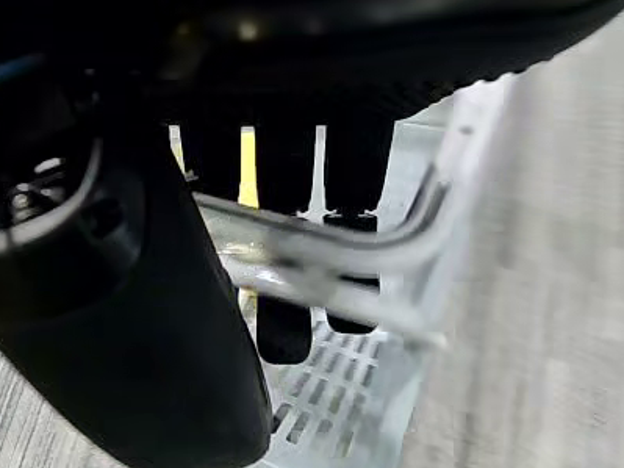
1. Camera-to-pixel x=343, y=318 range?
In camera coordinates, pixel x=343, y=318 has a depth of 12 cm.
2. Quick one: pixel x=552, y=410 or pixel x=543, y=204, which is farther out from the camera?
Depth comparison of pixel x=543, y=204 and pixel x=552, y=410: the farther is pixel x=543, y=204.
3. Next, the distance between pixel x=149, y=440 and pixel x=552, y=410.
Pixel x=149, y=440 and pixel x=552, y=410 are 61 cm apart.
4. Which is nearer in depth, pixel x=149, y=440 or pixel x=294, y=238?
Measured from the camera, the closer of pixel x=149, y=440 and pixel x=294, y=238 is pixel x=149, y=440.
